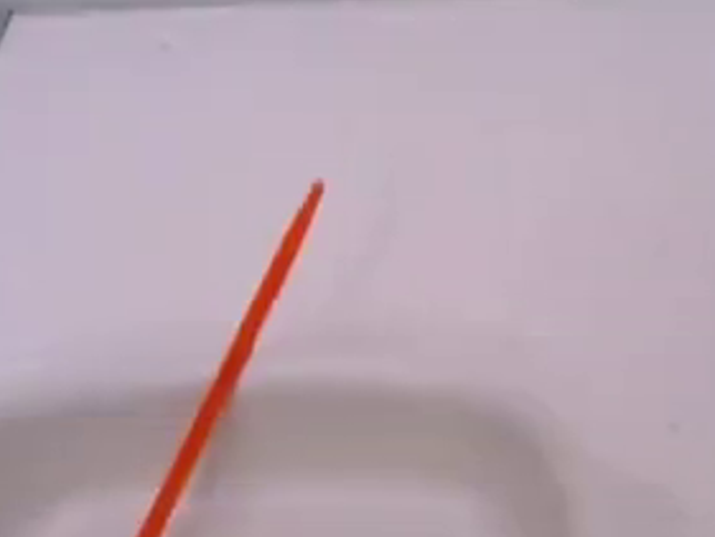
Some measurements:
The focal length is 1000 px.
**I'm trying to figure out if the point at (217, 304) or the point at (474, 433) is closer to the camera. Which?**
the point at (474, 433)

**How far does the point at (52, 260) lie from the point of view of this shot?**
396 mm

**What's the distance to the point at (304, 337) from the camera position?**
354 mm

**I want to know how far the point at (433, 385) is from the camera.**
285 mm

**Of the two, the point at (431, 258) and the point at (543, 530), which one is farther back?**
the point at (431, 258)

**Roughly how far is the point at (543, 530) from the point at (304, 337) in the actual scene?**
124 mm

